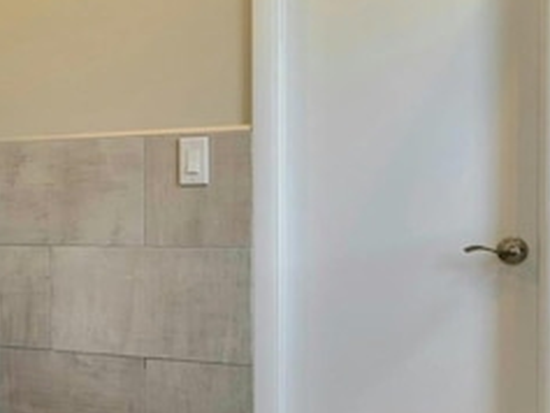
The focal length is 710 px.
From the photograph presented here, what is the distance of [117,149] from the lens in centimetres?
187

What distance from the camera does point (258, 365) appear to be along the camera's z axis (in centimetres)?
176

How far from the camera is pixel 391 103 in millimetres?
1750

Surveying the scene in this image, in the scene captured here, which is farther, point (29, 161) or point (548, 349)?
point (29, 161)

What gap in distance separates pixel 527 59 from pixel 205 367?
106cm

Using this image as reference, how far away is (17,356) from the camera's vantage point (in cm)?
195

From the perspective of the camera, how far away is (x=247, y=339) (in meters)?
1.77

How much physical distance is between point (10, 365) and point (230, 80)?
1.01 m

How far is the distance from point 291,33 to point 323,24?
0.08 m

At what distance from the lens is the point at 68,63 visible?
6.30 ft

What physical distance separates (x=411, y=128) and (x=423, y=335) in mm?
490

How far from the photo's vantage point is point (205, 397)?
70.9 inches

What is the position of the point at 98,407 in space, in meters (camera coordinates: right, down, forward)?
(-0.48, 0.54, 1.88)

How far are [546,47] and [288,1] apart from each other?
1.99ft

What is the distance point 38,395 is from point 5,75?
0.91 metres

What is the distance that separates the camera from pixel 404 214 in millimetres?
1746

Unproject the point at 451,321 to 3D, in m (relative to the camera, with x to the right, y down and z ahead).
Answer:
(0.40, 0.27, 1.72)

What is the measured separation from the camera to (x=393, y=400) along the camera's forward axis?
1.75 meters

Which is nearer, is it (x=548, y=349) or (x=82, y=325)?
(x=548, y=349)

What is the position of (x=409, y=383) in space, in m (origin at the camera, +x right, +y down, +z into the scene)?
(0.31, 0.42, 1.74)
